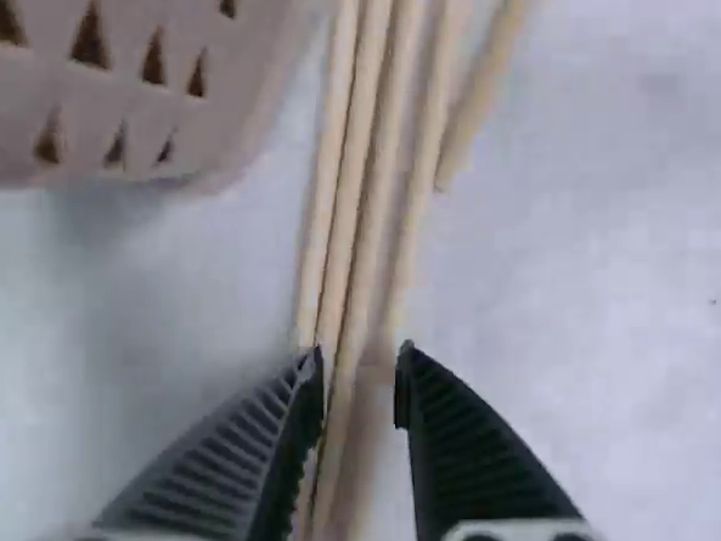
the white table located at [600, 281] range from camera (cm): 13.3
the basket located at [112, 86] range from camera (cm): 8.0
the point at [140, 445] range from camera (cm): 15.8
